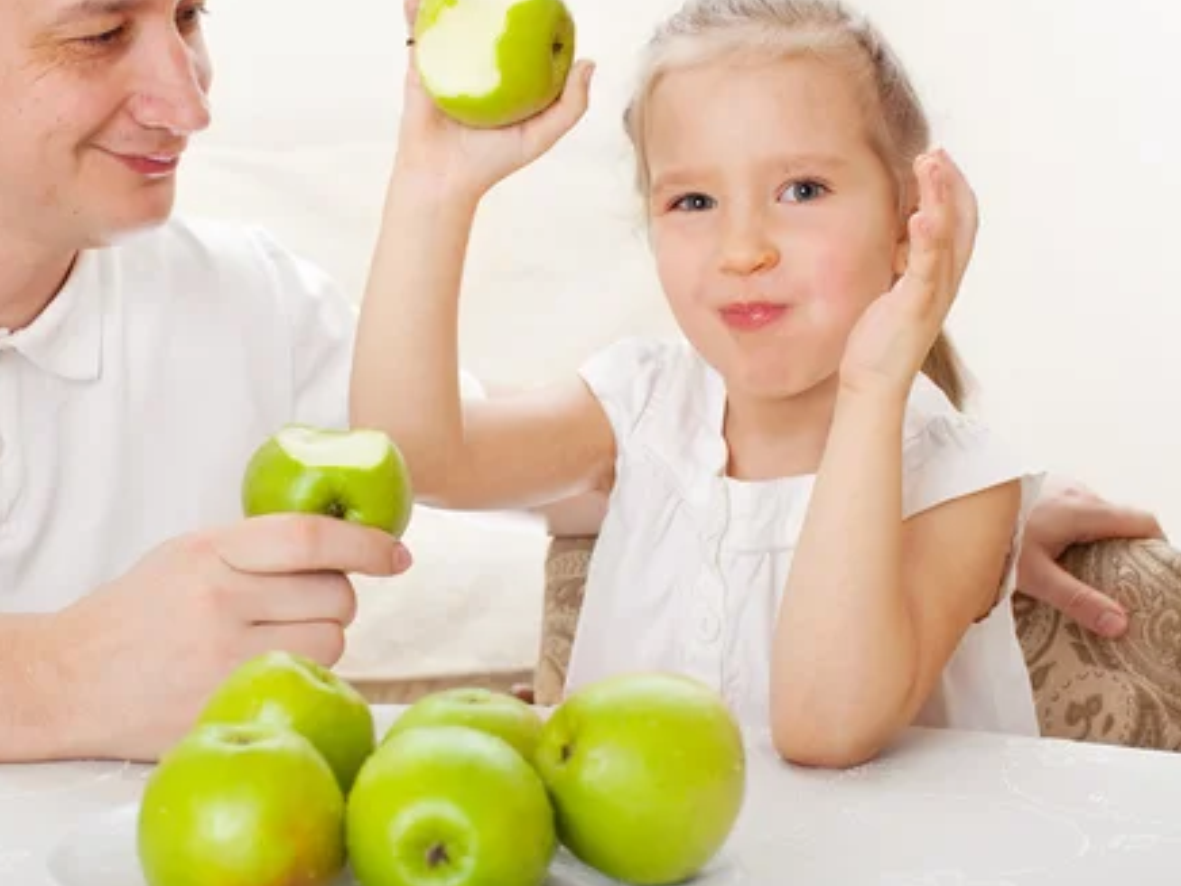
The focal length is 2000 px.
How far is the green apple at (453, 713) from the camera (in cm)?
95.6
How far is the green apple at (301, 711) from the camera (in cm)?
95.6
